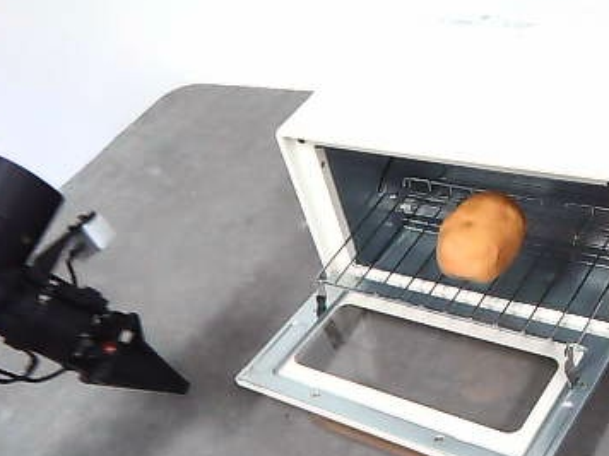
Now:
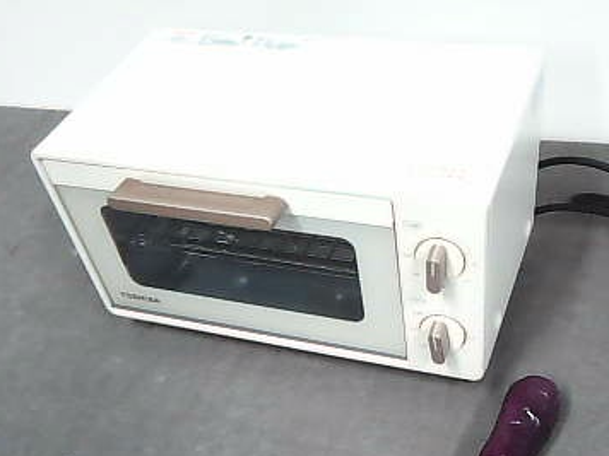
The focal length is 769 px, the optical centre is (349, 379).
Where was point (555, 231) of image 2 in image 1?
out of view
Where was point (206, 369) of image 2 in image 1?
[413, 342]
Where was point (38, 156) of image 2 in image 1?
[282, 135]
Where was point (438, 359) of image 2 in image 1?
out of view
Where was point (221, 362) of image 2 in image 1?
[429, 337]
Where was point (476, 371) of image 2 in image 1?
out of view
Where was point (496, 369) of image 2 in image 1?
out of view
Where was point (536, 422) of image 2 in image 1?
out of view
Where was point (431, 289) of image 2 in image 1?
out of view
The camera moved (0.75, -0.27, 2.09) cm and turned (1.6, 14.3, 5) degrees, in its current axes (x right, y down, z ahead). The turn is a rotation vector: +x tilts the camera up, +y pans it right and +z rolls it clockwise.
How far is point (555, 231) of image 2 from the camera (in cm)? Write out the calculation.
Same point in image 1: out of view, so can't triangulate
Depth: about 78.1 cm
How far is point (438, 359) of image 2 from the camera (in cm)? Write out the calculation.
Same point in image 1: out of view, so can't triangulate
Depth: about 59.8 cm
